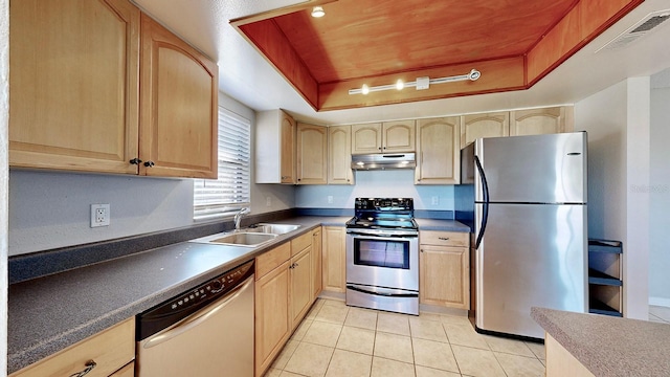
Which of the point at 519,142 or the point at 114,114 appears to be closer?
the point at 114,114

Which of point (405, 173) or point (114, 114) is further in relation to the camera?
point (405, 173)

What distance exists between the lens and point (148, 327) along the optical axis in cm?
83

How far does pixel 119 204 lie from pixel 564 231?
122 inches

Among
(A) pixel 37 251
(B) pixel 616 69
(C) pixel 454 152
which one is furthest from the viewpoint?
(C) pixel 454 152

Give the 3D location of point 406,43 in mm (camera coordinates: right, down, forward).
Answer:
(547, -1105, 1771)

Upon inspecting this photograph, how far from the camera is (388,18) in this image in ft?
4.98

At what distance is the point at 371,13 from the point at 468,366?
99.2 inches

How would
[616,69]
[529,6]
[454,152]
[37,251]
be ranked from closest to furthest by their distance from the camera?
1. [37,251]
2. [529,6]
3. [616,69]
4. [454,152]

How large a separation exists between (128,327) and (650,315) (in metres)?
4.14

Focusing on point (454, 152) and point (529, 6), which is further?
point (454, 152)

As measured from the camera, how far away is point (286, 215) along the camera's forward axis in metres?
3.05

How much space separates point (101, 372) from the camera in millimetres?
692

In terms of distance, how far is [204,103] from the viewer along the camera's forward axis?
57.4 inches

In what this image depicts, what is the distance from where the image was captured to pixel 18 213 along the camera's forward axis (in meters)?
0.94

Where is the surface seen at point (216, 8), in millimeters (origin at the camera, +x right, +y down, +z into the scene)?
(-582, -880, 1138)

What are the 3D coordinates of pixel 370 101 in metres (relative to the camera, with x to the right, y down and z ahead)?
(0.35, -0.87, 2.32)

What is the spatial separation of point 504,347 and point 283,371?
5.76 ft

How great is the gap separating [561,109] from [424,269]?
2.11 m

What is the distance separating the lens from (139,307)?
796mm

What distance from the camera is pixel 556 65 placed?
1618 millimetres

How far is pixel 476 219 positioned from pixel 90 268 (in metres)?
2.63

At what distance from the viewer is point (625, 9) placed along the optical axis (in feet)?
3.76
